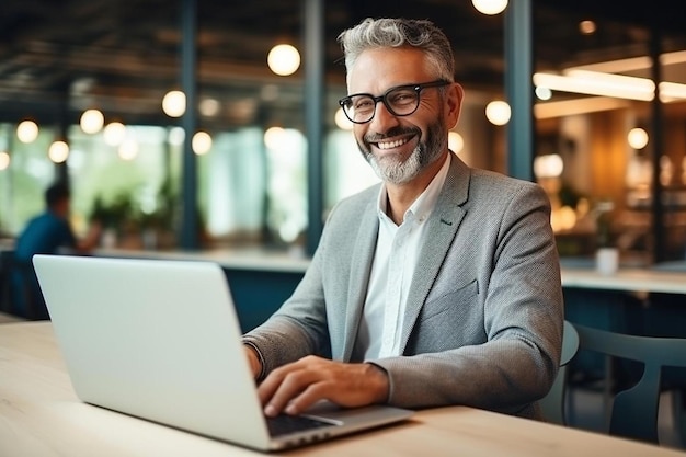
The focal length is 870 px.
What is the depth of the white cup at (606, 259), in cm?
425.0
